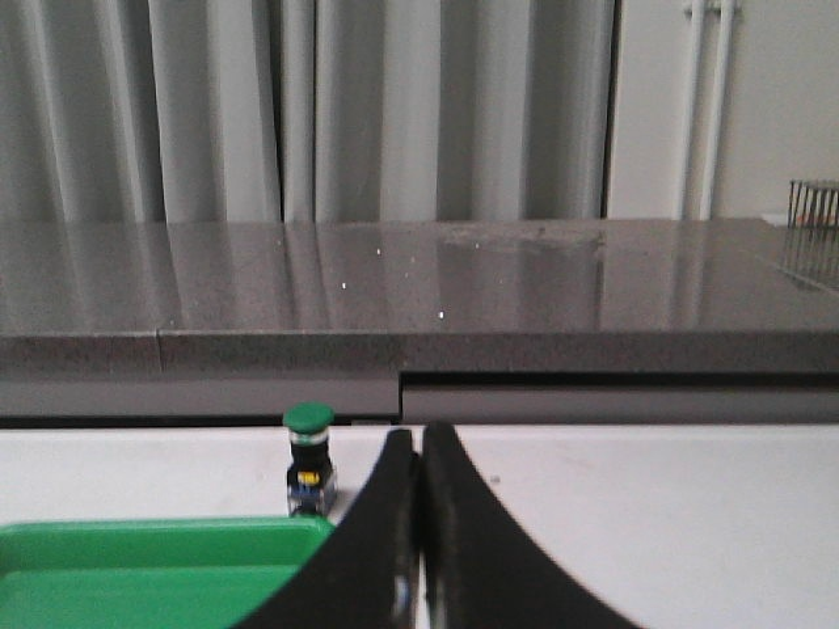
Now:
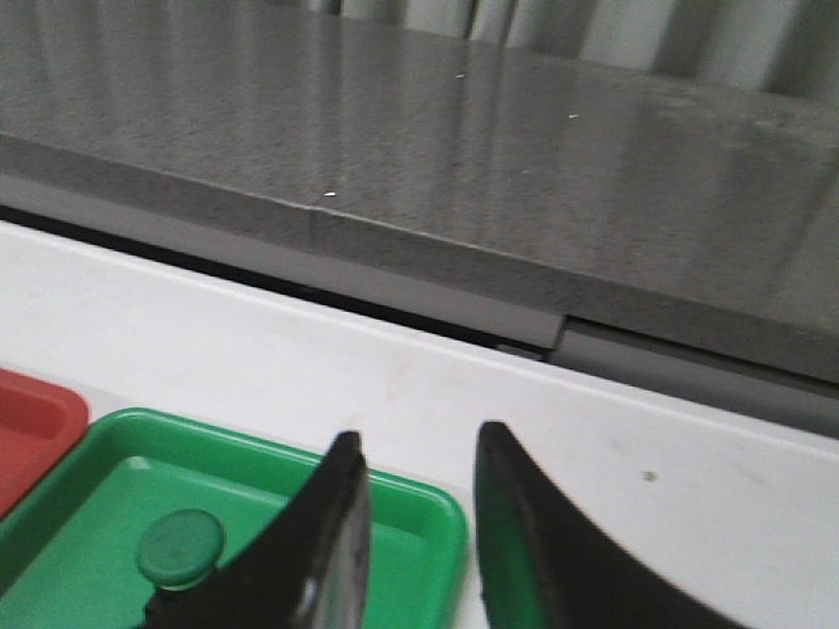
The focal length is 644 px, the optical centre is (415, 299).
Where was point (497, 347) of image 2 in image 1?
[351, 423]
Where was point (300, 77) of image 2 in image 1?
[133, 261]
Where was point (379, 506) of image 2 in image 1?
[260, 547]
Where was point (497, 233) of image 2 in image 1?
[327, 322]
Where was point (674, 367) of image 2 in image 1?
[496, 399]
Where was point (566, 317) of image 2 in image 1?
[401, 377]
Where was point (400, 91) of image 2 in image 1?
[227, 256]
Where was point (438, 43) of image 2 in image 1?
[257, 226]
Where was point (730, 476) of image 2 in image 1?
[558, 463]
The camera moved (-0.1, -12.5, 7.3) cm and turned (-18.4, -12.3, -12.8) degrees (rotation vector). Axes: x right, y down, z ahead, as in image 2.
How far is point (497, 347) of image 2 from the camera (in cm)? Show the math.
Same point in image 1: (351, 423)
Lens distortion: small
Corrected for the turn = (351, 423) rotated by (18.4, 12.3, 12.8) degrees = (487, 214)
Disparity in y = 214 - 347 = -133 px
Pixels from centre = 214 - 299 = -85 px
Depth = (focal length * move down - pixels from centre * move ahead) / disparity = (644 * (-12.5) - (-85) * 7.3) / (-133) = (-8050 - (-620.5)) / (-133) = -7429.5 / (-133) = 55.9 cm
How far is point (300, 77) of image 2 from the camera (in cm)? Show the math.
Same point in image 1: (133, 261)
Lens distortion: small
Corrected for the turn = (133, 261) rotated by (18.4, 12.3, 12.8) degrees = (308, 3)
Disparity in y = 3 - 77 = -74 px
Pixels from centre = 3 - 299 = -296 px
Depth = (focal length * move down - pixels from centre * move ahead) / disparity = (644 * (-12.5) - (-296) * 7.3) / (-74) = (-8050 - (-2160.8)) / (-74) = -5889.2 / (-74) = 79.6 cm
